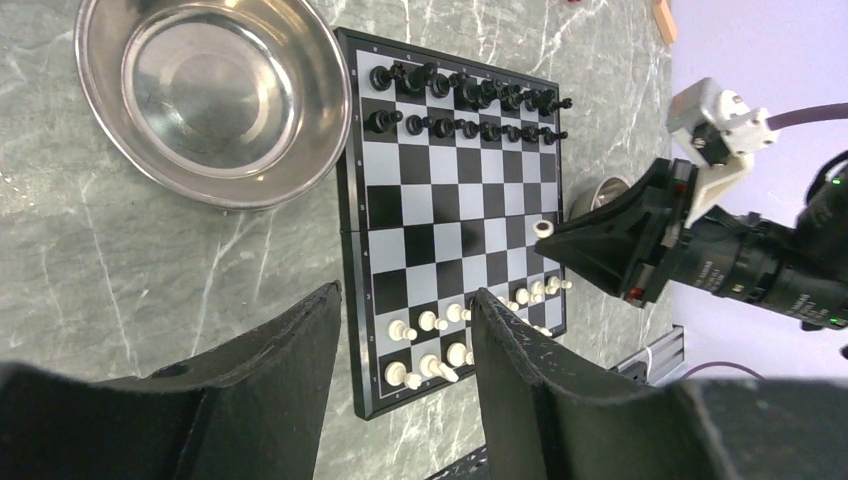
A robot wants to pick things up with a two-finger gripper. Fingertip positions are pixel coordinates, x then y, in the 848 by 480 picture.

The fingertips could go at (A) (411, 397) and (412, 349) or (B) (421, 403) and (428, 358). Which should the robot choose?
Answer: A

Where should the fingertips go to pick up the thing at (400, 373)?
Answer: [[397, 405], [414, 347]]

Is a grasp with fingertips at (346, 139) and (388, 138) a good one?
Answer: No

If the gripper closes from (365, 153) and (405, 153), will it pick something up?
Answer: No

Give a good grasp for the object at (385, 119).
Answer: [[374, 96], [390, 144]]

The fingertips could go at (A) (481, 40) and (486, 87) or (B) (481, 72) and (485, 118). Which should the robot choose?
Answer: B

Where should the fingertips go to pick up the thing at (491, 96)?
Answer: [[474, 70], [479, 120]]

